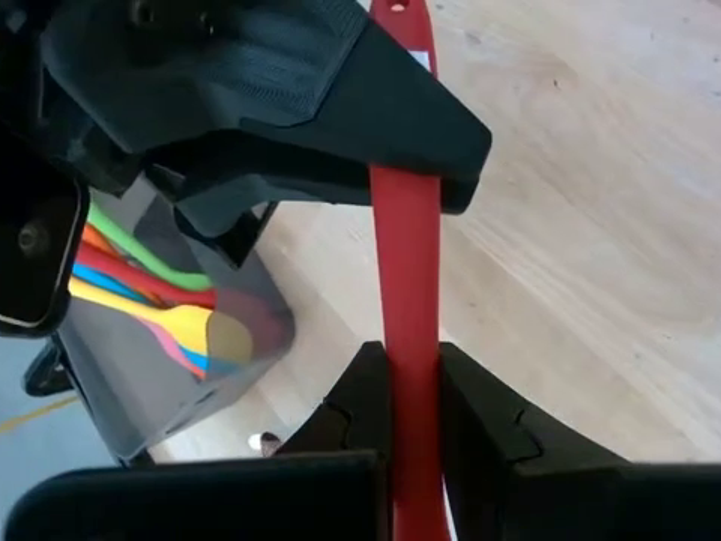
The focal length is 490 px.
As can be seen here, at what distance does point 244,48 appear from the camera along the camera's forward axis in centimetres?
9.9

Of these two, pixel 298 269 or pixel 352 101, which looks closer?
pixel 352 101

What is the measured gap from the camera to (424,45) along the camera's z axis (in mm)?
105

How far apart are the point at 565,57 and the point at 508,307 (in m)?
0.122

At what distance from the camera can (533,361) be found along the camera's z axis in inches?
9.58

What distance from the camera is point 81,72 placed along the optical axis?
0.298 ft

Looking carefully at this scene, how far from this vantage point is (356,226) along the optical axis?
0.300m

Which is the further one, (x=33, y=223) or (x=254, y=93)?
(x=33, y=223)

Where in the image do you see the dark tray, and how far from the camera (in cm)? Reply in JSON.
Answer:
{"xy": [159, 414], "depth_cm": 34.6}

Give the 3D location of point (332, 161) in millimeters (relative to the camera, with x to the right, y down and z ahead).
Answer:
(-7, -28, 126)

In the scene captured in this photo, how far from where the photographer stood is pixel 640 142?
0.211 meters

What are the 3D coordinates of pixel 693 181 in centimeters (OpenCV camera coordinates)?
(13.9, -3.7, 20.0)

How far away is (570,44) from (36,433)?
3.016 meters

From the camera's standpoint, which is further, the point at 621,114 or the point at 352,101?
the point at 621,114

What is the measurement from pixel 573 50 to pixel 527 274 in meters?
0.107

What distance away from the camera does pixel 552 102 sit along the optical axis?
231 mm

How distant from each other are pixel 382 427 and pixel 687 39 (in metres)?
0.220

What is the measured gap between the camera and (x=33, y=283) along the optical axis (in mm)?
128
